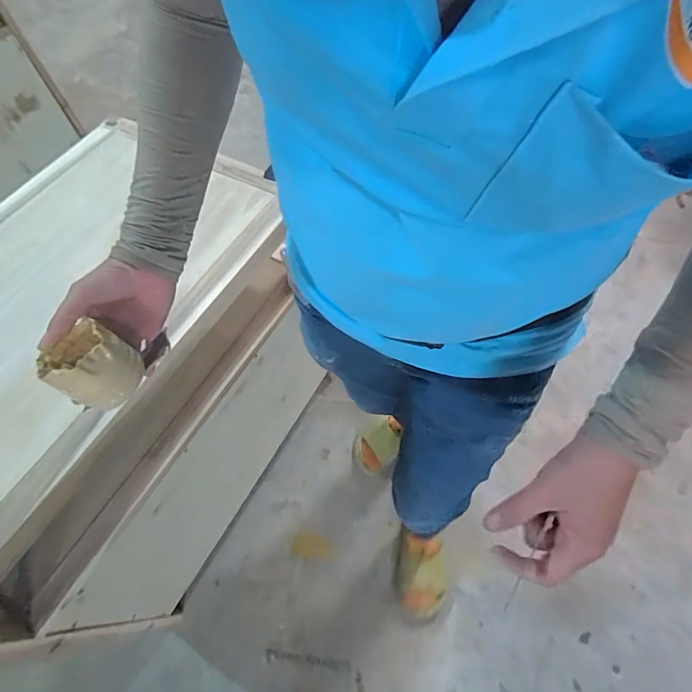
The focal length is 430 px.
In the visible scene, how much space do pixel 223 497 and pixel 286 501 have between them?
9.85 inches

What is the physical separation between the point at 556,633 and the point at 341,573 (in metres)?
0.502

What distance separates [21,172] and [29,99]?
11.65 inches

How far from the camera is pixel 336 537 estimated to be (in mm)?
1136

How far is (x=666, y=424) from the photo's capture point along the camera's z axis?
0.293m

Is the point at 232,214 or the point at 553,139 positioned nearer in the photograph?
the point at 553,139

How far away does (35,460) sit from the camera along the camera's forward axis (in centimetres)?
50.2

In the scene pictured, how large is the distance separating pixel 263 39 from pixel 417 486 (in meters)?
0.550

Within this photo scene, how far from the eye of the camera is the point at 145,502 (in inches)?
26.73

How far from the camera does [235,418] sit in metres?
0.832

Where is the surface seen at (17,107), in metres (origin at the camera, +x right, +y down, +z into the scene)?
(-1.295, -0.938, 1.644)

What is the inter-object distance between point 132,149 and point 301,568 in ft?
3.348

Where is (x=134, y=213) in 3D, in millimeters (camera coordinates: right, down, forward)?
(-188, -118, 377)

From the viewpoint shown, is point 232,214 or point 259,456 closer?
point 232,214

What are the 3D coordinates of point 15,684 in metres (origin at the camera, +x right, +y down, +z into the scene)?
(-0.721, 0.738, 0.954)

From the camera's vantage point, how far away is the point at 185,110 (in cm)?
36.1

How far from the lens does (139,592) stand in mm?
788

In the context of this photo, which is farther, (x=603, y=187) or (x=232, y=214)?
(x=232, y=214)

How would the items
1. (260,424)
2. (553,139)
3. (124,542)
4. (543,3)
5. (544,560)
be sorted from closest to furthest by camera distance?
(543,3)
(553,139)
(544,560)
(124,542)
(260,424)

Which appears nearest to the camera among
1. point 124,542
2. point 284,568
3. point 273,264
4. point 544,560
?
point 544,560

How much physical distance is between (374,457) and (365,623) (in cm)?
37.8

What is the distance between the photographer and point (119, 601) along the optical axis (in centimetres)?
73.2

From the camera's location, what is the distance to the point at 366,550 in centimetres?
111.6
